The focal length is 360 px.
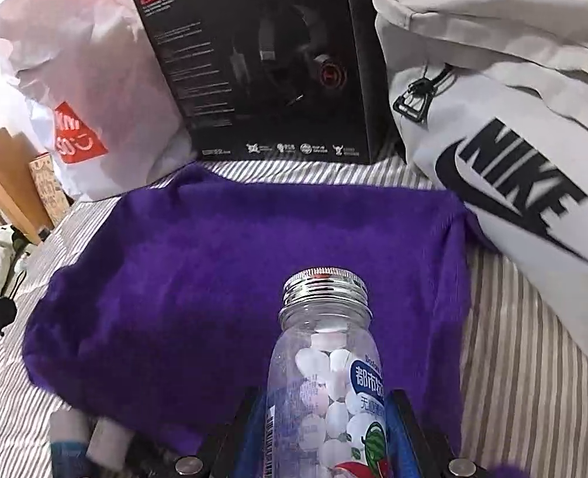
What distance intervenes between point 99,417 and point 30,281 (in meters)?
0.29

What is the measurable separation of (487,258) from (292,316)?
0.19 metres

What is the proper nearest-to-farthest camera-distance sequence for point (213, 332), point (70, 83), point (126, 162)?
point (213, 332)
point (70, 83)
point (126, 162)

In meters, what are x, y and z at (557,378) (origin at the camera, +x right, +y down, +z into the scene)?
(0.163, 0.079, 0.166)

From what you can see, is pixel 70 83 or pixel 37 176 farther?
pixel 37 176

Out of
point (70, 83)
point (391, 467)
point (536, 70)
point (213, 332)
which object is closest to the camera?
point (391, 467)

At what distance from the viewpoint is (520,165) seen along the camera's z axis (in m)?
0.18

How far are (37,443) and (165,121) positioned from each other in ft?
1.17

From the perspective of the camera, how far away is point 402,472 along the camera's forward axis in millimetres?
71

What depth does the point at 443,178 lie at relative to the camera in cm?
25.2

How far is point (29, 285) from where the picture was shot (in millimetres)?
379

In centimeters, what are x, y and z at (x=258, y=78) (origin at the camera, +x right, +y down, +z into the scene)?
(-3.6, -15.4, 32.0)

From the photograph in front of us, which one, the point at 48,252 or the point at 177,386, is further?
the point at 48,252

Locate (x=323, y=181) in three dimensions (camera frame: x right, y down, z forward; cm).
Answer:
(2.8, -5.7, 34.9)

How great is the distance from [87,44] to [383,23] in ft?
0.92

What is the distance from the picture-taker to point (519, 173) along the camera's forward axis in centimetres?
18.1

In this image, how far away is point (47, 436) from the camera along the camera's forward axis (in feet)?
0.73

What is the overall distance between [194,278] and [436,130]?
0.22 m

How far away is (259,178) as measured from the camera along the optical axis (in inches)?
14.83

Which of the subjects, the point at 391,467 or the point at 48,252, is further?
the point at 48,252

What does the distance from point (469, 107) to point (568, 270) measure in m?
0.12

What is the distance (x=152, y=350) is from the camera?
0.25 m

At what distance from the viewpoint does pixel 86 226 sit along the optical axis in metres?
0.42
